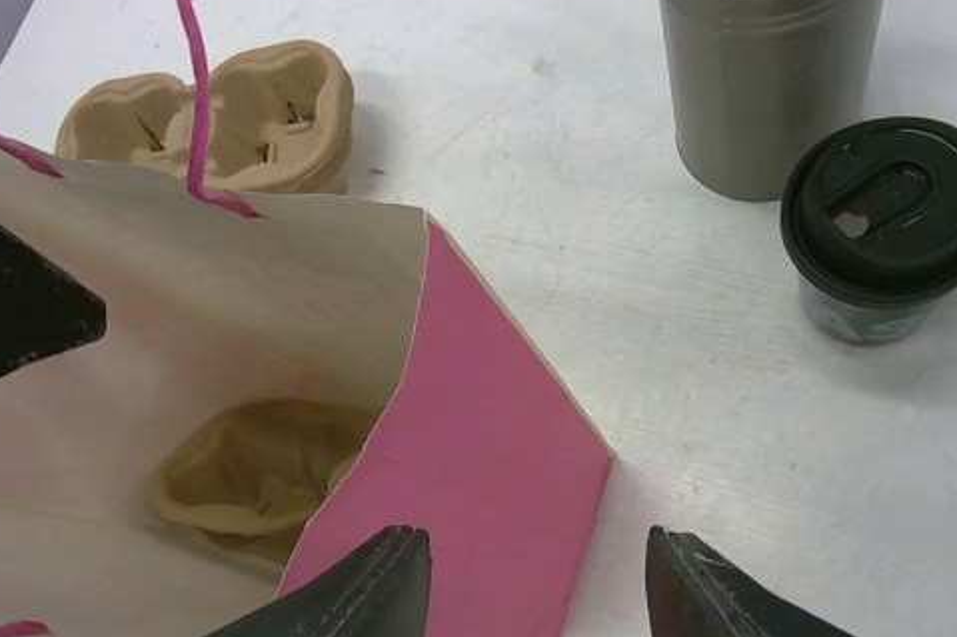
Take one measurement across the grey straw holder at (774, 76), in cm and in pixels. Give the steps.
Actual span ~ 9.6 cm
Edge pixels: (670, 78), (870, 66)
Span in pixels = sqrt((870 - 670)**2 + (78 - 66)**2) = 200 px
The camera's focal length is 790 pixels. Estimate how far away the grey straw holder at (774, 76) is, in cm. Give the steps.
Depth = focal length * actual span / span in pixels = 790 * 9.6 / 200 = 37.9 cm
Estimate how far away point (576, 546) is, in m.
0.39
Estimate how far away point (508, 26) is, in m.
0.54
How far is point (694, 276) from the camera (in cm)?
44.9
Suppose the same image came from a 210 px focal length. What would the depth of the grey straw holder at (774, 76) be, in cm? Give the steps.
Depth = focal length * actual span / span in pixels = 210 * 9.6 / 200 = 10.1 cm
